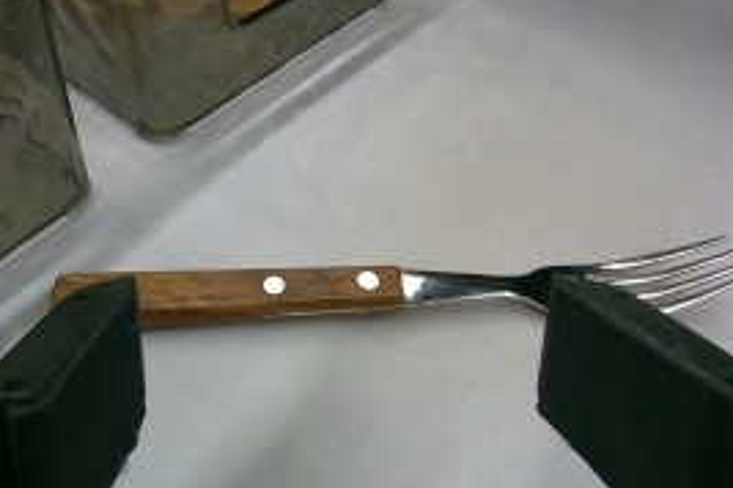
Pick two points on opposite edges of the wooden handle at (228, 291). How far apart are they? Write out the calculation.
Physical size ≈ 1.5 cm
Edges: (228, 269), (229, 322)
Size in the image = √((229 - 228)² + (322 - 269)²) = 53 px
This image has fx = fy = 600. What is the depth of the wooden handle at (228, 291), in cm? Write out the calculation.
Distance from the camera = focal length × physical size / size in the image = 600 × 1.5 / 53 = 17.0 cm
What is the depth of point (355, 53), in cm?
25.7
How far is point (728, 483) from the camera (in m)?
0.07
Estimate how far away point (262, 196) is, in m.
0.20
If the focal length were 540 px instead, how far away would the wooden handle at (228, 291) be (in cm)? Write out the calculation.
Distance from the camera = focal length × physical size / size in the image = 540 × 1.5 / 53 = 15.3 cm
